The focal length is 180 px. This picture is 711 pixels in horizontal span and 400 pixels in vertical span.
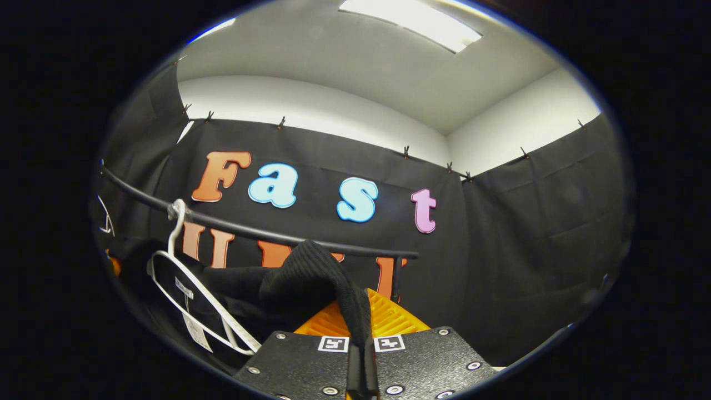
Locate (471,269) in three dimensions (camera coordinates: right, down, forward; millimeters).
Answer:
(698, 452, 848)

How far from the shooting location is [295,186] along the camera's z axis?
80.5cm

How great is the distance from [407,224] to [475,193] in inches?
24.69

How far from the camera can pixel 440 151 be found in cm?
191.1

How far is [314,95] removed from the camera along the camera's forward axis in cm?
149.2

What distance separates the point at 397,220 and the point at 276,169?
67.5 cm

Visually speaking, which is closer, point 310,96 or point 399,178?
point 399,178

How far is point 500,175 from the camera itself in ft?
2.92

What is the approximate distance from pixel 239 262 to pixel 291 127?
88.4 cm

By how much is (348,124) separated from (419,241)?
1.34m

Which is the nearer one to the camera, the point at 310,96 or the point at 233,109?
the point at 233,109

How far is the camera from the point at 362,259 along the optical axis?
0.75 metres

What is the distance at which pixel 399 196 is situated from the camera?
0.94 metres

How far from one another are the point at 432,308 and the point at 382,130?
5.799 ft

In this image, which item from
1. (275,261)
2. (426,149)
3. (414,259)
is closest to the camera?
(414,259)

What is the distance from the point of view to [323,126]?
4.617 feet

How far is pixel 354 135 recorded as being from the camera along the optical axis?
150.3 centimetres

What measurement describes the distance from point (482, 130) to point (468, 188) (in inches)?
52.75

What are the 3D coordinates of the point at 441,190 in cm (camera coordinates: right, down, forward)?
(53.9, -9.7, 103.7)

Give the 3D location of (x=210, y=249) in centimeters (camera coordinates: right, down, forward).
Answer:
(-65.7, 23.2, 57.2)

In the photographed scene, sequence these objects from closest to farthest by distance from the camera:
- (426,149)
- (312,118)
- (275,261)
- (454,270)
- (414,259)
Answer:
(414,259) < (275,261) < (454,270) < (312,118) < (426,149)

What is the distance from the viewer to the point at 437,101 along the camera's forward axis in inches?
67.69

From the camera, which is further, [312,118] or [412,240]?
[312,118]
